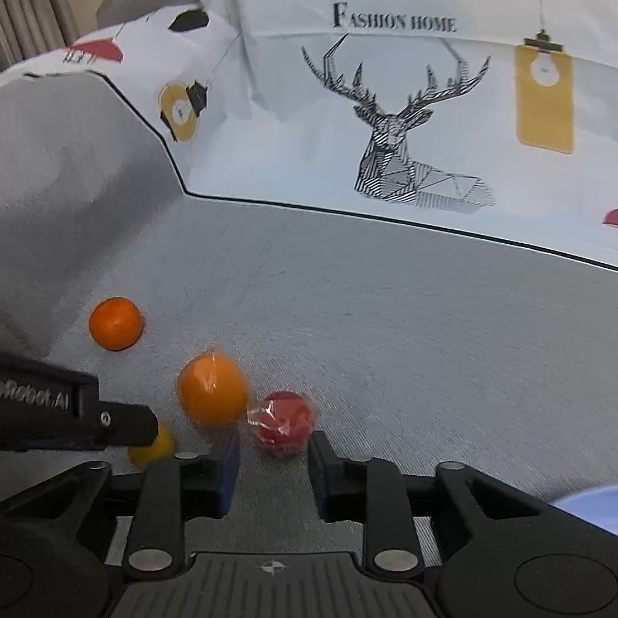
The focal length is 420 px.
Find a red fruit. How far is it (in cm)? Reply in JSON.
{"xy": [284, 424], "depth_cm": 19.8}
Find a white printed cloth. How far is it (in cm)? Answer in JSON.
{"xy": [418, 107], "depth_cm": 34.9}
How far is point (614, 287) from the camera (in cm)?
24.1
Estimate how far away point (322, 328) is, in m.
0.261
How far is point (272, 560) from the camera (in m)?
0.058
